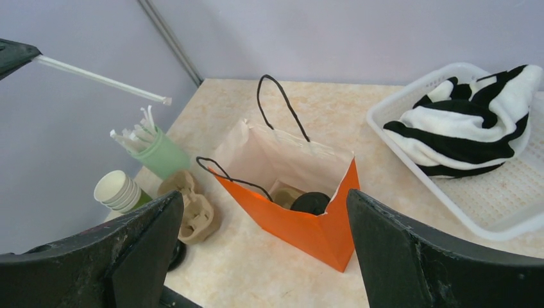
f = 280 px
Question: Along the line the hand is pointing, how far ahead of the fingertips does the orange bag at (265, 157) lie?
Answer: 287 mm

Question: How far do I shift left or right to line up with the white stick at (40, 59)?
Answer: left by 331 mm

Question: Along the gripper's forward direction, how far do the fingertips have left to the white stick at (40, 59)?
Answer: 284 mm

